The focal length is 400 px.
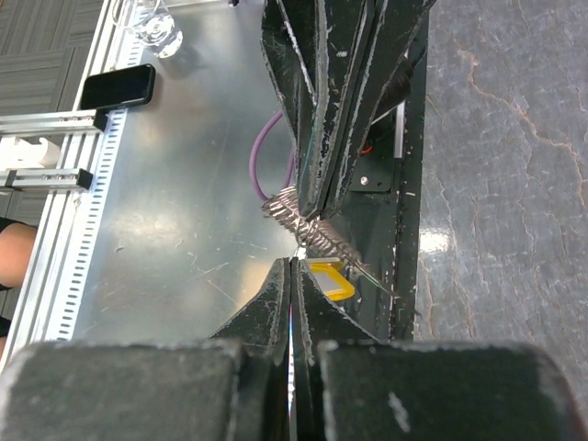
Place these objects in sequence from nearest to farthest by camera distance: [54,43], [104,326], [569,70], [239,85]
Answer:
[569,70], [104,326], [239,85], [54,43]

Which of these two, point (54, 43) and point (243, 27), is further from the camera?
point (54, 43)

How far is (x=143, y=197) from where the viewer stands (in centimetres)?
62.8

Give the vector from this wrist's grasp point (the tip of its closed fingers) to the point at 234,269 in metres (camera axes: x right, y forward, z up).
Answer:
(-0.081, 0.402, -0.050)

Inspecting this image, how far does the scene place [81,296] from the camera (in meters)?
0.61

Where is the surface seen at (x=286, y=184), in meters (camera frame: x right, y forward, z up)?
(-0.011, 0.557, 0.051)

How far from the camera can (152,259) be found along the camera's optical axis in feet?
1.95

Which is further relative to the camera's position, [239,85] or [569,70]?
[239,85]

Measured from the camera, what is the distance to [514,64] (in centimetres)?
52.3

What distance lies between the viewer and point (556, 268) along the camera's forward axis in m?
0.45

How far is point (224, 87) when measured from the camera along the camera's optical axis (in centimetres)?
64.3

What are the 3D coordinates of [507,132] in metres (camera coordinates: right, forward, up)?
(0.273, 0.501, 0.112)

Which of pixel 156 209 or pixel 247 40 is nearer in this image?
pixel 156 209

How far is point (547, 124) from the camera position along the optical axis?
0.49 m

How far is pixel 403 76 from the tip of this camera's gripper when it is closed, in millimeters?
339

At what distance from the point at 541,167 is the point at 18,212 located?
1.94m

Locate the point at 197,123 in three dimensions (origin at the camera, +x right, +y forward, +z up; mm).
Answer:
(-156, 639, 156)

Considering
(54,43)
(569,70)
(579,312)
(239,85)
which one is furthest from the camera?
(54,43)

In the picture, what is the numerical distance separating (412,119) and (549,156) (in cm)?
17.5

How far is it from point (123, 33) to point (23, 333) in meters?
0.56

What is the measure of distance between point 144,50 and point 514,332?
731 millimetres

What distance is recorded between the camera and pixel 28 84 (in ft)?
6.59

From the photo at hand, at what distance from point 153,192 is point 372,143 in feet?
1.13

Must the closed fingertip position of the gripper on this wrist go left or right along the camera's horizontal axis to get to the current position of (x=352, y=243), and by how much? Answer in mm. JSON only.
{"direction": "right", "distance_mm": 77}

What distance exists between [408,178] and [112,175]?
18.63 inches

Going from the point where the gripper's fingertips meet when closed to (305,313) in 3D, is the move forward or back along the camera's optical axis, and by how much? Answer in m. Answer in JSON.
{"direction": "back", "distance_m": 0.057}

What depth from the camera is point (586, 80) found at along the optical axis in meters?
0.49
